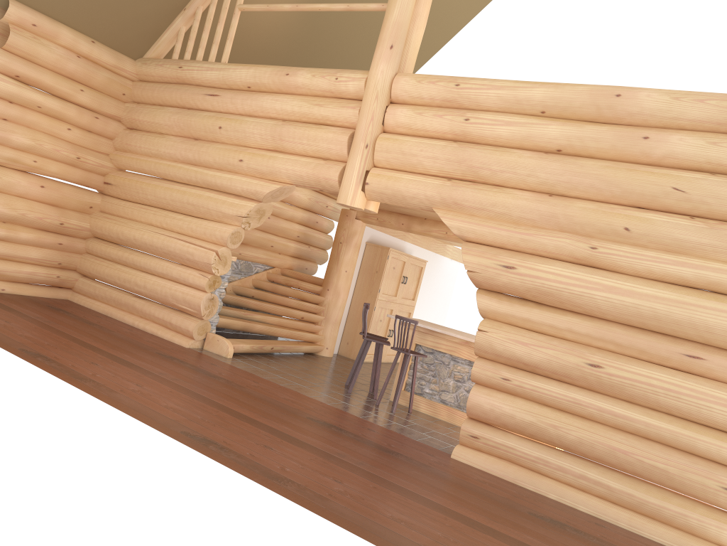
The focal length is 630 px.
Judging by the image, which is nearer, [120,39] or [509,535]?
[509,535]

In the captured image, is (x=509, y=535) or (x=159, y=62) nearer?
(x=509, y=535)

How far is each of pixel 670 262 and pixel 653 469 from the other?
2058mm

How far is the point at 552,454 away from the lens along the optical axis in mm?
6722

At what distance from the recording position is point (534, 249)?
7.16 m

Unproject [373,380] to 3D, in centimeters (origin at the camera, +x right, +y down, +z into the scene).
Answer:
(15, 168, 984)

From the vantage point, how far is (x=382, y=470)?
603 centimetres

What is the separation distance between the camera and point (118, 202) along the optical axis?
1103 cm

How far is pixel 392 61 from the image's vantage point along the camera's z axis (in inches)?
330

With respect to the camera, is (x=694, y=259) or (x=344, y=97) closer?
(x=694, y=259)

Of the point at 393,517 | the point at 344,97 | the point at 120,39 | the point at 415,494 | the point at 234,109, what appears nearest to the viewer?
the point at 393,517

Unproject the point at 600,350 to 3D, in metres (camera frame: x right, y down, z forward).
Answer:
(2.51, 0.83, 6.69)

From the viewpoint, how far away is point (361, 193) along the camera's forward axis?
8.39m

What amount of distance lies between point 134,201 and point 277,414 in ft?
18.6

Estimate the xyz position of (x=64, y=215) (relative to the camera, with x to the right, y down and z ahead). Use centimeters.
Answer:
(-507, -98, 1069)

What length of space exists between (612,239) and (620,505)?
2.73 meters

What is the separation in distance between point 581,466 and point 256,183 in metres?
5.81

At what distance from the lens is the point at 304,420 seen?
23.3 feet

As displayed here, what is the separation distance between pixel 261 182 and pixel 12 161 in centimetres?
403

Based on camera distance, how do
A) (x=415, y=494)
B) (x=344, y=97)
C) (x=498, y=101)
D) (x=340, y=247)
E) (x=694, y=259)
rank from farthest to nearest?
1. (x=340, y=247)
2. (x=344, y=97)
3. (x=498, y=101)
4. (x=694, y=259)
5. (x=415, y=494)

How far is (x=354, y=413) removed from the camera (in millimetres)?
8106

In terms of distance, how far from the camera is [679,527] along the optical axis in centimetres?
606

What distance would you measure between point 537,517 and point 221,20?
886cm
